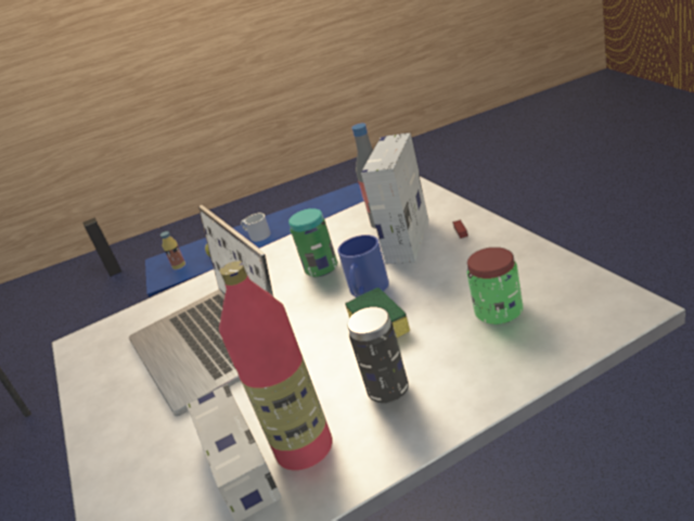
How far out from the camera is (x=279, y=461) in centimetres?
93.7

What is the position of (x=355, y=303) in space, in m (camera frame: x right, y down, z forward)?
(0.014, 0.076, 1.174)

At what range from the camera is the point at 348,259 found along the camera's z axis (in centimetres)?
121.5

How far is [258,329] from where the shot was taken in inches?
32.02

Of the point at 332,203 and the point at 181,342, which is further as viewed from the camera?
the point at 332,203

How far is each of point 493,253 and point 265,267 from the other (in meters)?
0.372

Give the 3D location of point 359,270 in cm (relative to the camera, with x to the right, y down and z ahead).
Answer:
(2.3, 1.9, 122.1)

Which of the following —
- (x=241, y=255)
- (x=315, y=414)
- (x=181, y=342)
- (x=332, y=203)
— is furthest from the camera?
(x=332, y=203)

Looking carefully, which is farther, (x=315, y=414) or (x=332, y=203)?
(x=332, y=203)

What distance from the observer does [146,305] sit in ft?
4.739

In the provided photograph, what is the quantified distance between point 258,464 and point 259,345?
162mm

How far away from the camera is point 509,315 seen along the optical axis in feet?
3.511

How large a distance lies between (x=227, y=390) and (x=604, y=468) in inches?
50.90

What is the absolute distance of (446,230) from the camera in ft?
4.565

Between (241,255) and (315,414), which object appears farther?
(241,255)

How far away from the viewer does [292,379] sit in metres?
0.860

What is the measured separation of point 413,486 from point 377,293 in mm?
386

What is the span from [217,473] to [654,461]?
1.428 m

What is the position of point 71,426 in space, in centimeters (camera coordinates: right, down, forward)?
(-47.1, 28.2, 114.9)

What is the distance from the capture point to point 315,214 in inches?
52.17

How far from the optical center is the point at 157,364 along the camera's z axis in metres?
1.220

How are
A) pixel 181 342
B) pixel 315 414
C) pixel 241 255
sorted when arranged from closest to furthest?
pixel 315 414
pixel 241 255
pixel 181 342

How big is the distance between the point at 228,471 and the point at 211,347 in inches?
15.24
